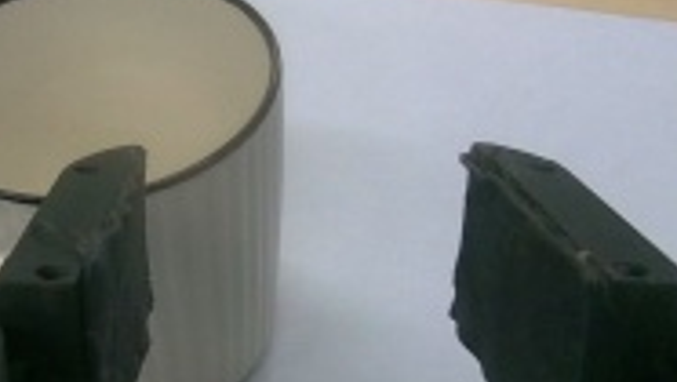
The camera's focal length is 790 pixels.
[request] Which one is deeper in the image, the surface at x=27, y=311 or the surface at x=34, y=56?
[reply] the surface at x=34, y=56
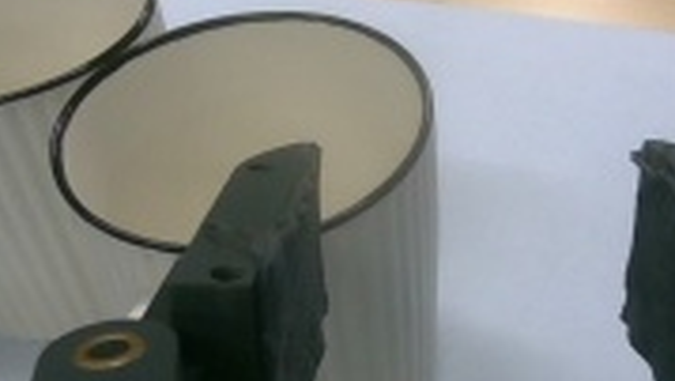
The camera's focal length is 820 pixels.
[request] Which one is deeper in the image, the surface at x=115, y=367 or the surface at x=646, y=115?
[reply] the surface at x=646, y=115
